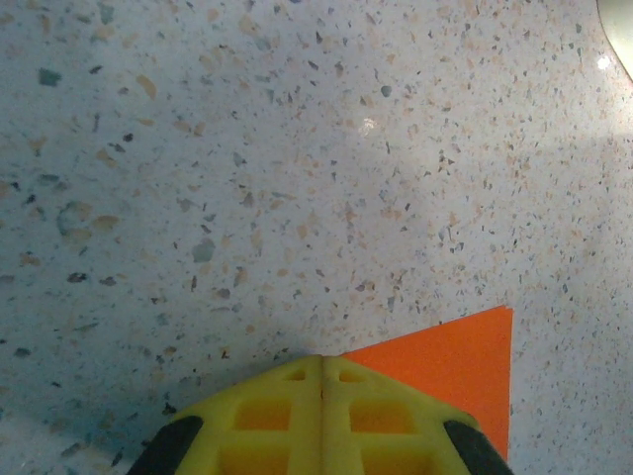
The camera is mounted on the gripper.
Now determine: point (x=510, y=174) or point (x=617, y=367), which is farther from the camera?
point (x=617, y=367)
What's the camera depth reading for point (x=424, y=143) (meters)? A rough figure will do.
0.11m
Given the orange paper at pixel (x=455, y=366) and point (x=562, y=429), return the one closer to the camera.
the orange paper at pixel (x=455, y=366)
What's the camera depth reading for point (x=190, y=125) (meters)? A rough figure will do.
0.08m
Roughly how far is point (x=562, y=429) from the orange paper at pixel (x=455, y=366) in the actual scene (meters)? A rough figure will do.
0.09m
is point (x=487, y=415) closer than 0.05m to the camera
no
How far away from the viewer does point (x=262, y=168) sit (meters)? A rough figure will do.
0.08m
